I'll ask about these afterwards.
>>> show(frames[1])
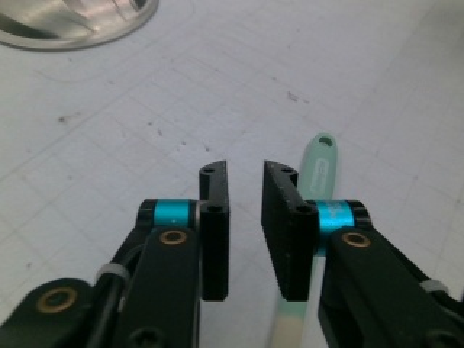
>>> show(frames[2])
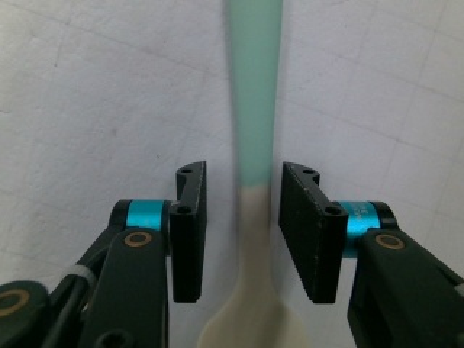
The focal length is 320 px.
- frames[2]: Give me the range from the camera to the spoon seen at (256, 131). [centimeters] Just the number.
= 10.7
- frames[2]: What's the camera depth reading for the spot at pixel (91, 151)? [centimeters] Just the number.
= 10.3
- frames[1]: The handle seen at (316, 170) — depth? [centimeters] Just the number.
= 17.5
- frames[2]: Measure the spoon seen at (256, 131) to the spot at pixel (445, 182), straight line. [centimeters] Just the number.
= 7.3
